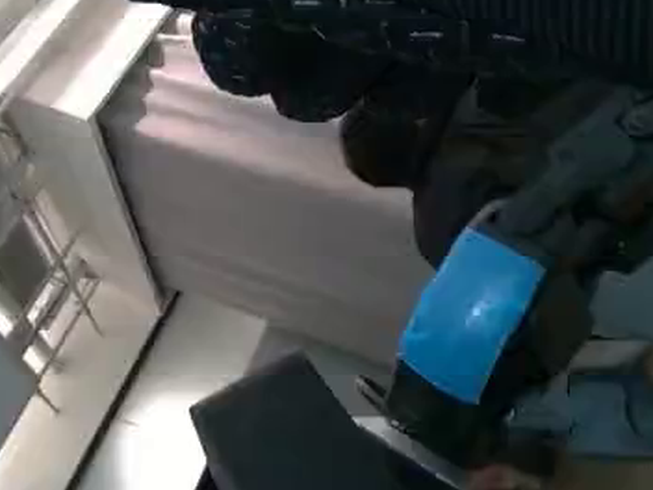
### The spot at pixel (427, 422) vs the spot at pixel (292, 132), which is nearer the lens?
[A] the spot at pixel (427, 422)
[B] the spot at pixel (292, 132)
A

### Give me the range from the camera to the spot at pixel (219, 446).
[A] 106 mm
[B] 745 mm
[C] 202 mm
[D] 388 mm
C

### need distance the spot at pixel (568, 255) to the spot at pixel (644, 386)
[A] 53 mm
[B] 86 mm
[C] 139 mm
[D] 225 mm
A

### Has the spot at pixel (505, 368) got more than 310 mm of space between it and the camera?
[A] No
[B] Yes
A

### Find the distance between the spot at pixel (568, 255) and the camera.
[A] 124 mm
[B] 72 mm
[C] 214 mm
C

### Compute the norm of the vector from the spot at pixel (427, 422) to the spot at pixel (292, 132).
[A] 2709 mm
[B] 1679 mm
B

